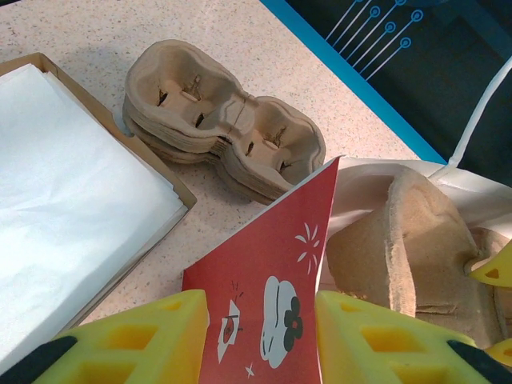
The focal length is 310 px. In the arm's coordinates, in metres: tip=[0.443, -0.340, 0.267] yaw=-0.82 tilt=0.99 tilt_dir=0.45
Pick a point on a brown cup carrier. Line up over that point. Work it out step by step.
Brown cup carrier: at (187, 107)
Going straight down, the gripper lands at: (155, 328)
Gap right in the picture ≈ -0.006 m, after correcting for the viewing angle (in raw pixels, the point is right of the landing spot)
Gap up in the picture ≈ 0.223 m
Picture right, in the arm's axes = (cos(yaw), sin(yaw)) = (cos(-0.82), sin(-0.82)) = (0.682, -0.731)
Picture up, in the arm's axes = (-sin(yaw), cos(yaw)) = (0.731, 0.682)
Move = gap right × picture right + gap up × picture up = -0.006 × (0.682, -0.731) + 0.223 × (0.731, 0.682) = (0.159, 0.156) m
New position = tip + move = (0.443, -0.340) + (0.159, 0.156) = (0.602, -0.184) m
Distance to move = √(0.159² + 0.156²) = 0.223 m
Lined up before moving (within 0.02 m)? 0.223 ≥ 0.02, so no
